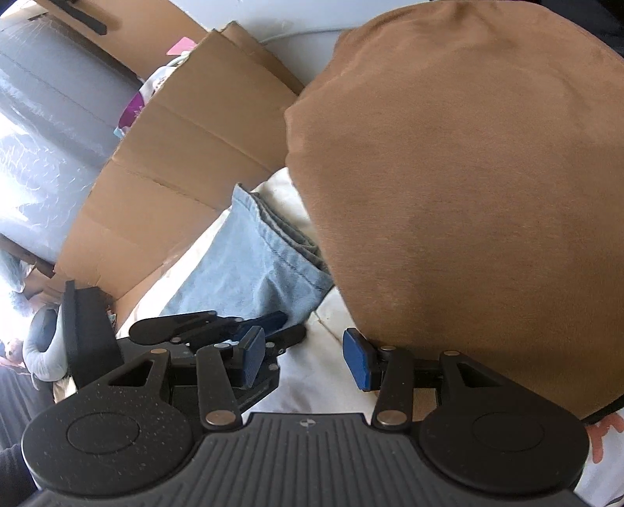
For this image, is the camera closer to point 221,261 or not, when compared with point 191,268?
Yes
How much farther into the scene does point 192,32 lie than point 418,161?
~294 millimetres
need distance point 243,311 to point 221,261
~92 millimetres
how far is point 192,32 from point 418,161 in real life
~570 millimetres
how far away is point 423,35 from point 187,192
~370 millimetres
Is the distance from the camera to point 187,192 smaller than the distance from the camera to point 423,35?
No
What's the range from the camera to point 243,311?
~288 millimetres
